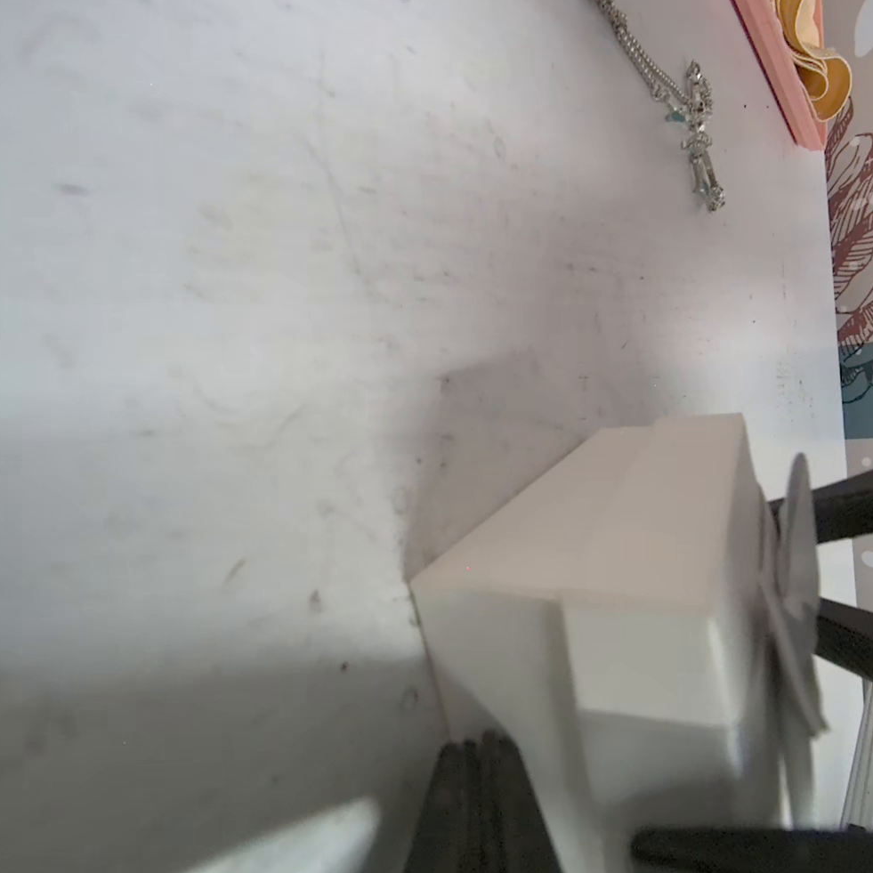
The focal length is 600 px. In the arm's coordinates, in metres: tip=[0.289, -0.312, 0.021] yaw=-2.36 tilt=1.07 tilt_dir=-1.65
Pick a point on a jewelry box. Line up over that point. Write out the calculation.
Jewelry box: pixel (632, 589)
Spot straight below the gripper: (475, 767)
Error right in the picture ≈ -0.006 m (as if seen from straight overhead; perspective puts the point's pixel right of the landing spot)
Error up in the picture ≈ 0.028 m
Picture right, in the arm's axes = (cos(yaw), sin(yaw)) = (cos(-2.36), sin(-2.36)) = (-0.710, -0.704)
Picture up, in the arm's axes = (-sin(yaw), cos(yaw)) = (0.704, -0.710)
Move = error right · picture right + error up · picture up = -0.006 · (-0.710, -0.704) + 0.028 · (0.704, -0.710) = (0.024, -0.016) m
New position = tip + move = (0.289, -0.312) + (0.024, -0.016) = (0.313, -0.328) m
Length of the move = √(0.024² + (-0.016)²) = 0.029 m
Lined up before the move (within 0.02 m)? 0.029 ≥ 0.02, so no
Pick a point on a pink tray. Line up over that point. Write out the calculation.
Pink tray: pixel (763, 27)
Spot straight below the gripper: (475, 767)
Error right in the picture ≈ 0.215 m
Error up in the picture ≈ 0.259 m
Picture right, in the arm's axes = (cos(yaw), sin(yaw)) = (cos(-2.36), sin(-2.36)) = (-0.710, -0.704)
Picture up, in the arm's axes = (-sin(yaw), cos(yaw)) = (0.704, -0.710)
Move = error right · picture right + error up · picture up = 0.215 · (-0.710, -0.704) + 0.259 · (0.704, -0.710) = (0.030, -0.335) m
New position = tip + move = (0.289, -0.312) + (0.030, -0.335) = (0.319, -0.647) m
Length of the move = √(0.030² + (-0.335)²) = 0.336 m
Lined up before the move (within 0.02 m)? 0.336 ≥ 0.02, so no
